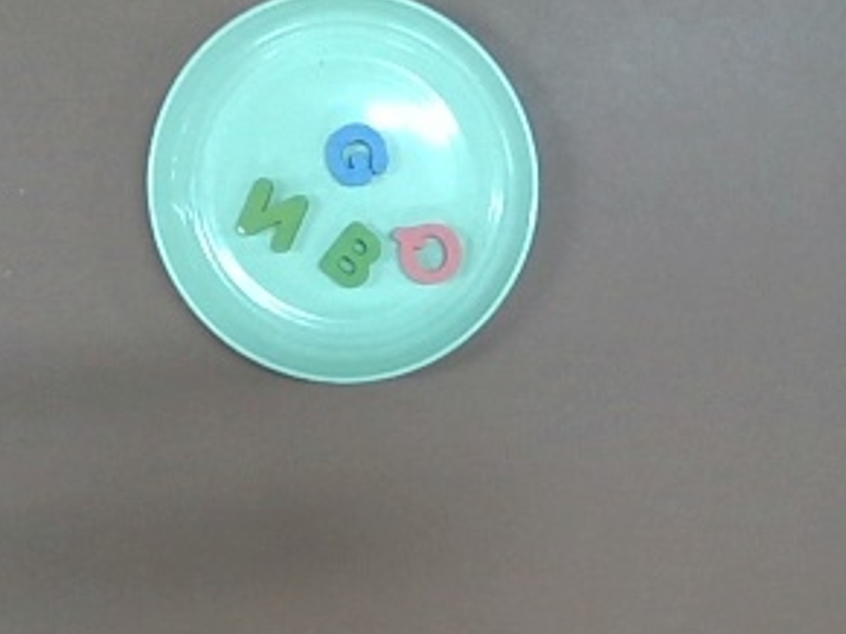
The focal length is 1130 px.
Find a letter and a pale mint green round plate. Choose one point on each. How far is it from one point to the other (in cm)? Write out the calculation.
Letter: pixel (263, 213), depth ~ 59.1 cm
Pale mint green round plate: pixel (341, 149), depth ~ 58.7 cm
Offset in the image plane ~ 5.3 cm
Depth offset = 59.1 - 58.7 = 0.4 cm
Straight-line distance = sqrt(offset in the image plane**2 + depth offset**2) = sqrt(5.3**2 + 0.4**2) = 5.3 cm
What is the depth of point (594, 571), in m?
0.625
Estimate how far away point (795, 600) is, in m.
0.626
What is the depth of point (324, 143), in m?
0.587
